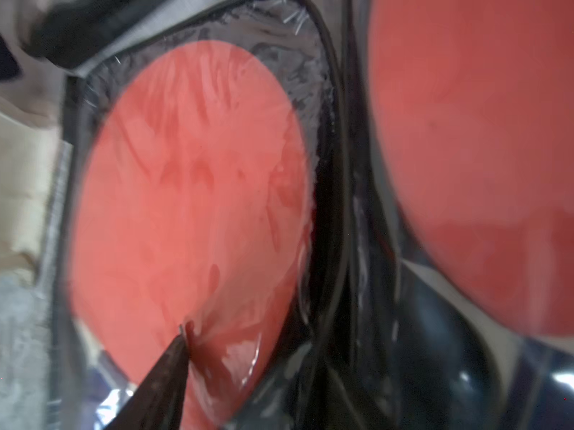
Pixel 88,86 appears at a camera distance of 16.9 cm.
Comparing how far pixel 4,62 and pixel 168,176 are from the camera, the farther is pixel 4,62.
The depth of pixel 202,344 is 9.1 cm.
Between pixel 161,104 and pixel 182,327, the object deeper in the scene is pixel 161,104.
Taking depth into account, pixel 161,104 and pixel 88,86 are 10.5 cm apart.
